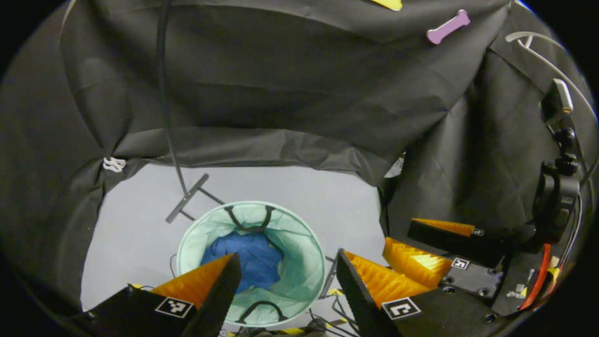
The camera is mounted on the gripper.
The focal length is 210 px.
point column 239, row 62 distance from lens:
502 millimetres
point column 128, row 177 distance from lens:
735 millimetres
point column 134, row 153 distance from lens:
722 millimetres
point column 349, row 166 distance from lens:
1063 millimetres
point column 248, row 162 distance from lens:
941 millimetres
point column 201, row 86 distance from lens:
545 millimetres
